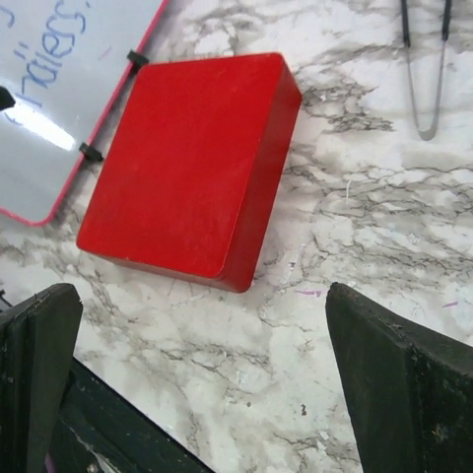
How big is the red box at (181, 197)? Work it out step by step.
Real size ≈ 24.8 cm
Endpoints: (160, 273), (220, 58)
Size in the image = √((220 − 160)² + (273 − 58)²) = 223 px
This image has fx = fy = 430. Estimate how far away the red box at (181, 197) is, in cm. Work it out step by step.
Depth = focal length × real size ÷ size in the image = 430 × 24.8 ÷ 223 = 47.8 cm
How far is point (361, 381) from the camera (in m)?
0.113
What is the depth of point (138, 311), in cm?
50.2
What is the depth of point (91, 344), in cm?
51.8
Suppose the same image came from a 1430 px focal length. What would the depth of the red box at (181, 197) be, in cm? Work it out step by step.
Depth = focal length × real size ÷ size in the image = 1430 × 24.8 ÷ 223 = 159.0 cm
